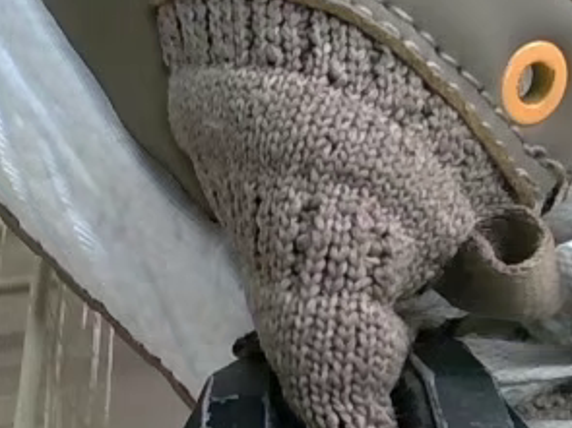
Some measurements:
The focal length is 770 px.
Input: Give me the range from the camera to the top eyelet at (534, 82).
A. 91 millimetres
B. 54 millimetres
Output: A. 91 millimetres
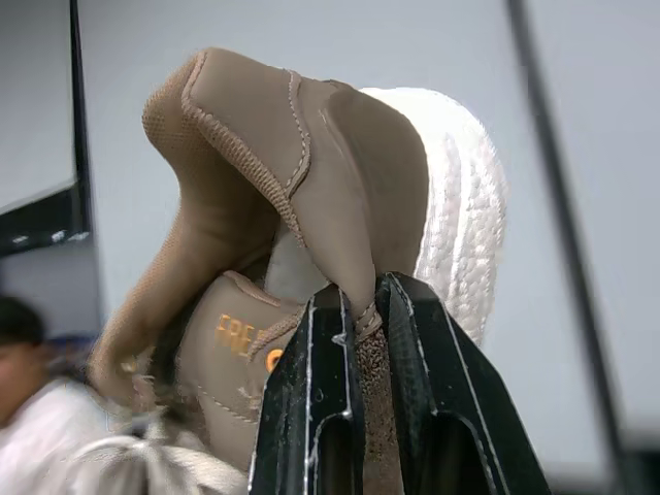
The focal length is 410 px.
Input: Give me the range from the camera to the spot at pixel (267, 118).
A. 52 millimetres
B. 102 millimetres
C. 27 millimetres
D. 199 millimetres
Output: B. 102 millimetres
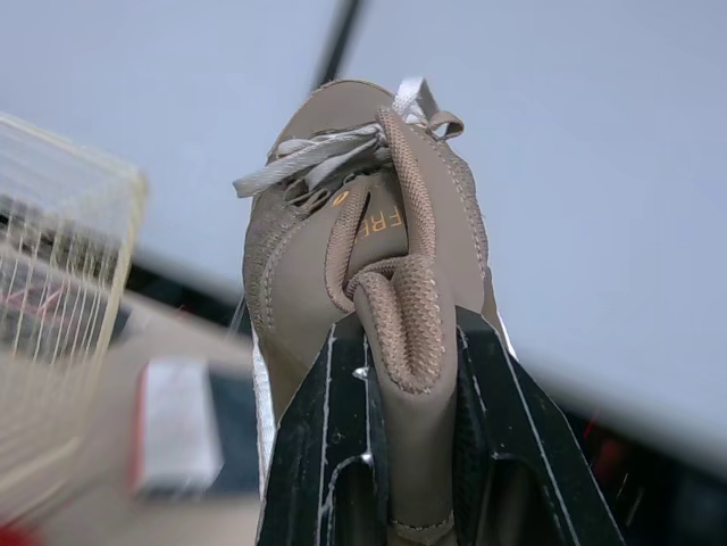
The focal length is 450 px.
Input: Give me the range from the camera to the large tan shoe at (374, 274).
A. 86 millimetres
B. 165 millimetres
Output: A. 86 millimetres
